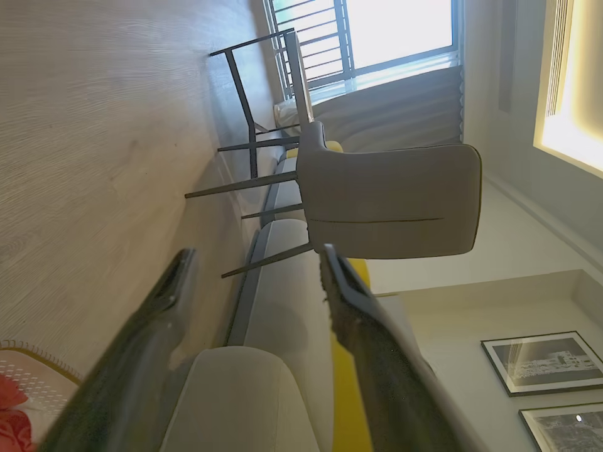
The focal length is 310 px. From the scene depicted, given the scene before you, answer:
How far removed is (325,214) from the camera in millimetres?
1104

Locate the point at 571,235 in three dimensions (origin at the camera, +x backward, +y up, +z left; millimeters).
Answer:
(-3003, -82, -2477)

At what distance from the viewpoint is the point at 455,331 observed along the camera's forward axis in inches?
106.23

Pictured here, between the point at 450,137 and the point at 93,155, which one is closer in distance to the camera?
the point at 93,155

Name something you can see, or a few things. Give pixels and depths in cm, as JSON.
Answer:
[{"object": "grey chair", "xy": [388, 201], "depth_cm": 101.7}]

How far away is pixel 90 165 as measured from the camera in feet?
2.129

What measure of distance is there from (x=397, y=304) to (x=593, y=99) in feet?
8.036

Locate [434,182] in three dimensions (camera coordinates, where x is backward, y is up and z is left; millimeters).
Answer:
(-966, 134, -398)

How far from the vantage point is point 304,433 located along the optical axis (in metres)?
0.703

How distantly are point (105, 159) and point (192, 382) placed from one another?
57.5 cm

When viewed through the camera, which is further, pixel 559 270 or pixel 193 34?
pixel 559 270

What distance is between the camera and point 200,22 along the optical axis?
5.123 feet

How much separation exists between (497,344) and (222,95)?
2.721 meters

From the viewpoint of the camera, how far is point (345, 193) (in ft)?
3.430

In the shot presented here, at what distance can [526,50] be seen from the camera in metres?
3.287

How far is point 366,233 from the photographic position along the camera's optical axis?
109.8 cm

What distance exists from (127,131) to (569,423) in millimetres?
2869
